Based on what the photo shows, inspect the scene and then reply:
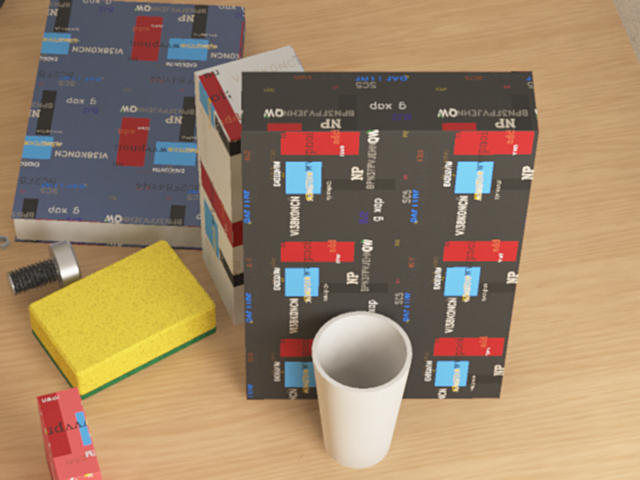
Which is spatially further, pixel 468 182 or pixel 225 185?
pixel 225 185

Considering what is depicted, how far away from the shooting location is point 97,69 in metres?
1.64

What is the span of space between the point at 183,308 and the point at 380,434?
0.18 meters

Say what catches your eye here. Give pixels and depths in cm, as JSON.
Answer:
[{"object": "sponge", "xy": [122, 319], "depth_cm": 147.8}, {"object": "book", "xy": [119, 122], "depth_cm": 160.1}]

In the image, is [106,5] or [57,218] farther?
[106,5]

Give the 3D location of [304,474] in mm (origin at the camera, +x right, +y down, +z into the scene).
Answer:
(-11, 162, 1437)

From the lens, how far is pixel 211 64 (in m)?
1.64

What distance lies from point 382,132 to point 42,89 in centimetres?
45.0

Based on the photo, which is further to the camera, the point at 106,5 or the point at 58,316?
the point at 106,5

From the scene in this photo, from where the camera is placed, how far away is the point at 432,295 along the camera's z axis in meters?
1.38

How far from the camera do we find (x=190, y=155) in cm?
158.1

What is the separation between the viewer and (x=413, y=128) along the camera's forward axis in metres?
1.26

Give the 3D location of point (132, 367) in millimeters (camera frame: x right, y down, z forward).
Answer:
(-134, 91, 1479)

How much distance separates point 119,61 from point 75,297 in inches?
9.37

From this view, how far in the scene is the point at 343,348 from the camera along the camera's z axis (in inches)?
55.56

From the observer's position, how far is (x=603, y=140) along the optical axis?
1.64 meters

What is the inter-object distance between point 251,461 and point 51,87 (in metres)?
0.36

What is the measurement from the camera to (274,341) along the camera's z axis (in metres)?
1.42
